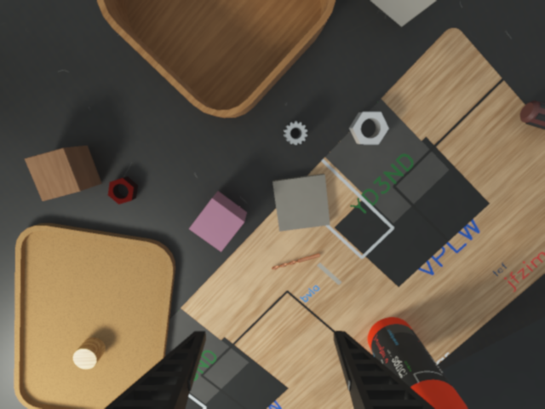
How far away does the bin seen at x=220, y=44 sit from the point where this was shot, in inches?
13.6

I'd like the distance from the camera to the point at x=264, y=314. Answer in inches.
16.3

Please report the distance between the lens and the point at x=348, y=74. Answer in inches.
14.0

Give me the range from the camera to the gear seen at x=301, y=135. Answer in inches.
13.6

